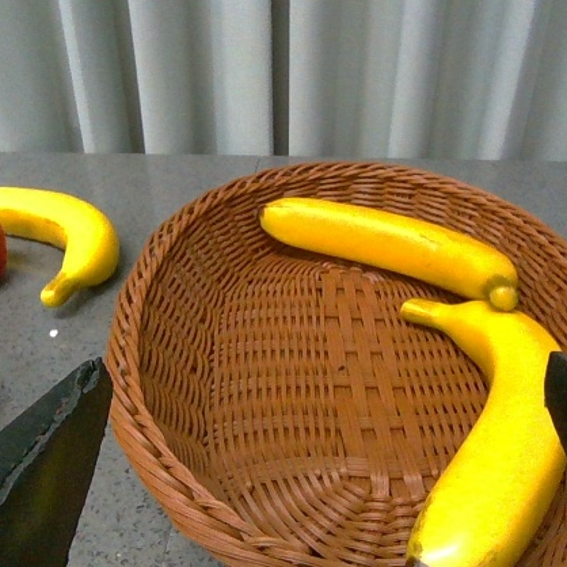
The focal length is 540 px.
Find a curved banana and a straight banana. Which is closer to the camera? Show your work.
Curved banana: pixel (499, 446), depth ≈ 21.2 cm
Straight banana: pixel (388, 246), depth ≈ 36.7 cm
Depths: 21.2 < 36.7
Answer: curved banana
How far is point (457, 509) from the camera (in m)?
0.19
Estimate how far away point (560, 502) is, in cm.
22.1
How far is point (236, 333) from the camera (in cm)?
33.5
